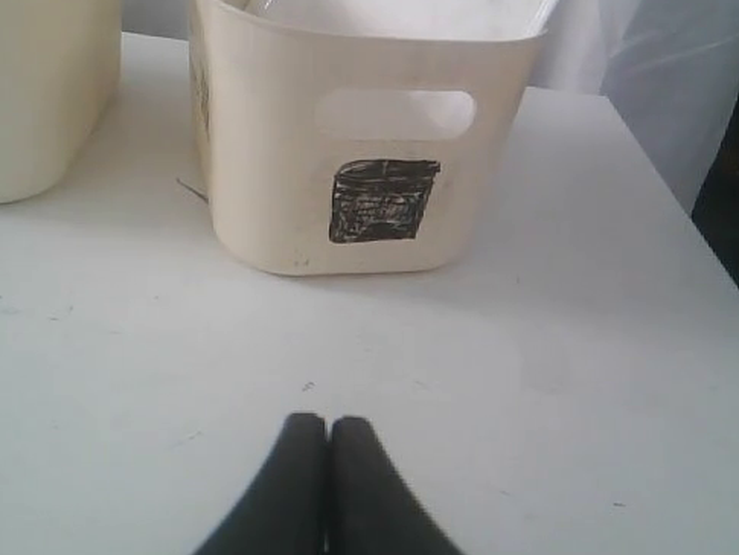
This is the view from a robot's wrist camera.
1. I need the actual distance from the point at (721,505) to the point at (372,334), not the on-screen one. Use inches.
7.1 inches.
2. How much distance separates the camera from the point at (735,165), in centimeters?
114.9 centimeters.
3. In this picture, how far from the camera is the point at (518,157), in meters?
0.611 meters.
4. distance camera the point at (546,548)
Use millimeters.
316 millimeters.
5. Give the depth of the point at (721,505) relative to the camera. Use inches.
13.8 inches.
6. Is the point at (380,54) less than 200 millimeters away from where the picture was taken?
No.
